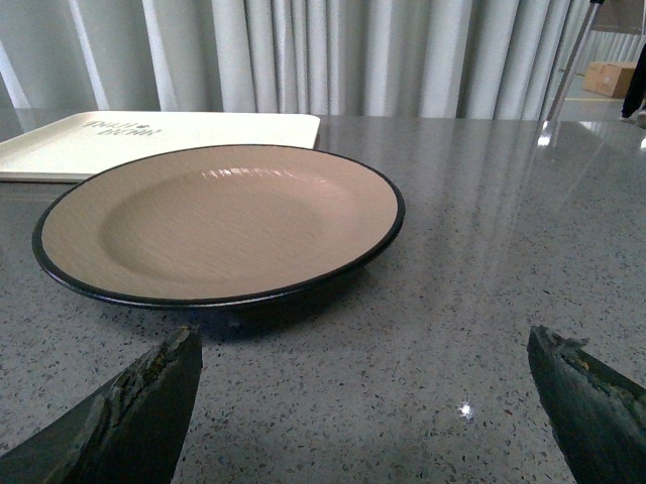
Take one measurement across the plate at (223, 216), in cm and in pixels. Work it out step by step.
Actual size ≈ 20.9 cm
Edges: (38, 220), (398, 233)
Size in pixels = √((398 - 38)² + (233 - 220)²) = 360 px
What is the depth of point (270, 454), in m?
0.16
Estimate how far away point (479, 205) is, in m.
0.37
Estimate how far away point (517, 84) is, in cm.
64.7
